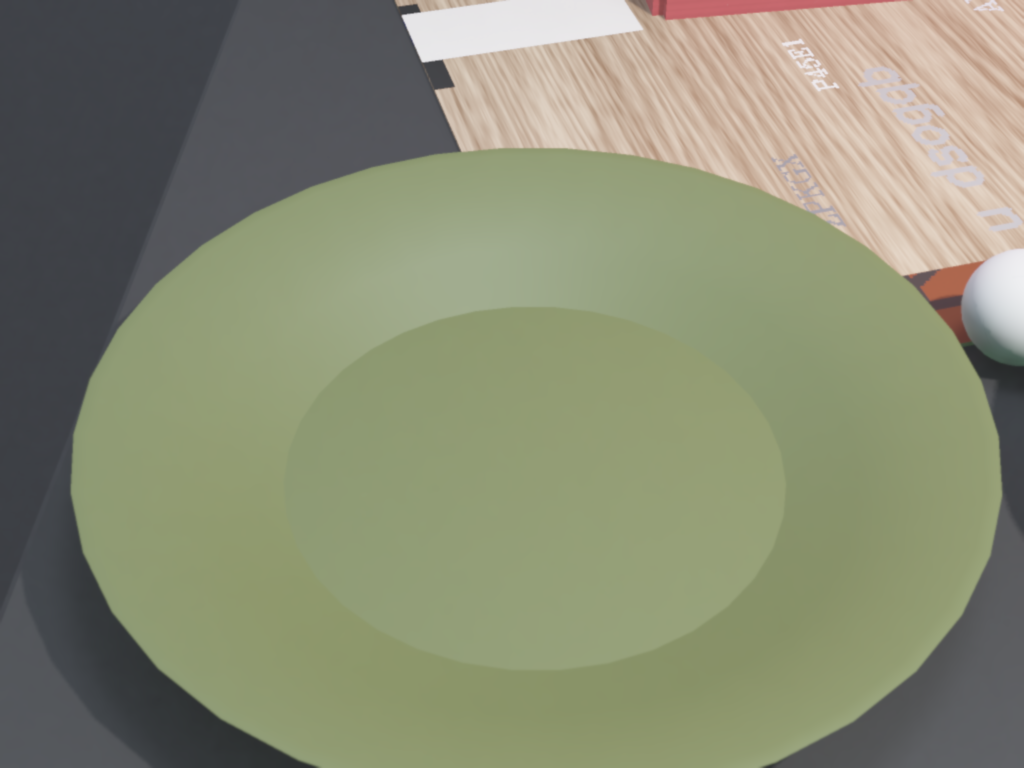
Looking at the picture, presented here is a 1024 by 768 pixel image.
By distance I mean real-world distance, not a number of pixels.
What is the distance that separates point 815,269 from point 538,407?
7.4cm

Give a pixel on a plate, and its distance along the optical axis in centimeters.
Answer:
(536, 469), 34.0 centimeters

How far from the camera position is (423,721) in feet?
0.922

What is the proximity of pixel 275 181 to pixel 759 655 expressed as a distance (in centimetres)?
20.2

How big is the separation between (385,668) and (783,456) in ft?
0.334

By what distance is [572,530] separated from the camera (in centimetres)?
32.7

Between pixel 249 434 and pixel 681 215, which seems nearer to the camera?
pixel 249 434

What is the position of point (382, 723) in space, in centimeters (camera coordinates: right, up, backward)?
(-2.3, -6.0, -27.8)

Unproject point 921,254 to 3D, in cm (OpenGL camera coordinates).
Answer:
(10.4, 3.3, -40.0)

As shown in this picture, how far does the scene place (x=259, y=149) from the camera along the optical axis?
437mm

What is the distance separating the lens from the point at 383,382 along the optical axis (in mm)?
360

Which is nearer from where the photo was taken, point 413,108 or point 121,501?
point 121,501

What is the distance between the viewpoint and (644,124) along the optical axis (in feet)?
1.456

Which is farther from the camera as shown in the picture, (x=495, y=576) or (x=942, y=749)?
(x=495, y=576)

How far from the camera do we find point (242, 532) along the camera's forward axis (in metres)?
0.321

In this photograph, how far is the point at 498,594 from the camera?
0.314 m

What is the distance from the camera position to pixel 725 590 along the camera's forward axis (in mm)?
315

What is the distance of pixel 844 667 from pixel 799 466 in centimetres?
6.4
